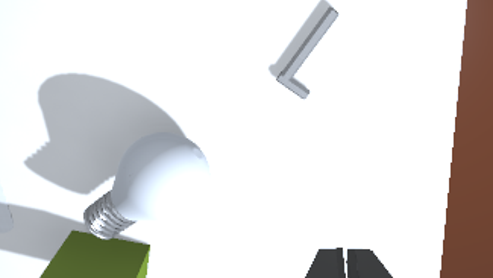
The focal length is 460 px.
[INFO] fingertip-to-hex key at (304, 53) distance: 7.1 inches
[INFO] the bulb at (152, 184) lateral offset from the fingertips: left 3.8 inches
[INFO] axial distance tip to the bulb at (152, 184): 5.3 inches
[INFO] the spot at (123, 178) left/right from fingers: left 4.5 inches
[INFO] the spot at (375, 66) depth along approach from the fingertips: 7.4 inches
